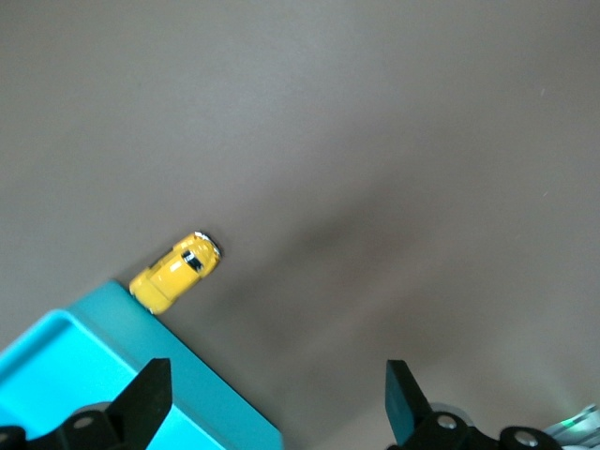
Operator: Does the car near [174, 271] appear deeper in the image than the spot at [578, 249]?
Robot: No.
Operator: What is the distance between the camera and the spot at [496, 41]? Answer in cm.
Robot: The depth is 37.3 cm.
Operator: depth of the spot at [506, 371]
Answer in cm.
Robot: About 48.6 cm from the camera.
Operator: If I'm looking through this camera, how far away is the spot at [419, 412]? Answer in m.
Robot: Roughly 0.113 m from the viewpoint.
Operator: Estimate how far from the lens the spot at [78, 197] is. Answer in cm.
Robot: 38.6 cm.
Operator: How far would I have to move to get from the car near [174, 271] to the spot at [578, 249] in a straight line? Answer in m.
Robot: Looks like 0.481 m.
